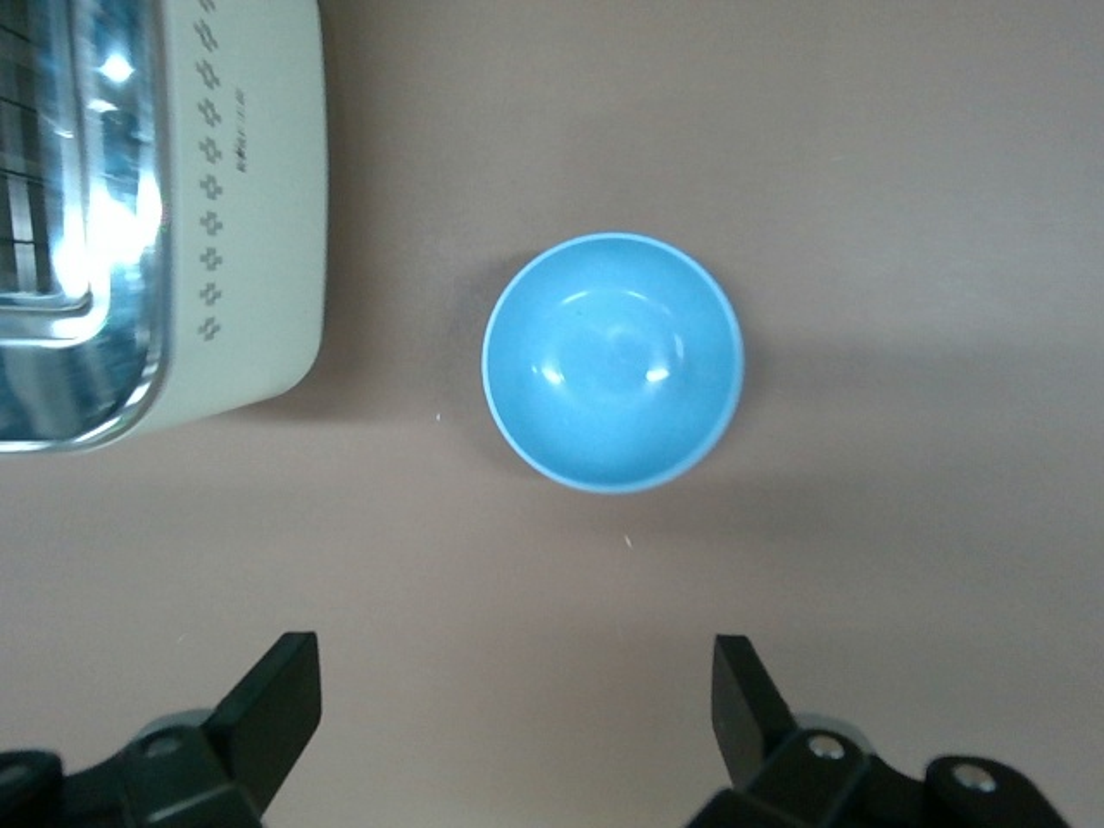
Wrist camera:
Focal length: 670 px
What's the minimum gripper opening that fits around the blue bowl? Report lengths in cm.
Approximately 13.6 centimeters.

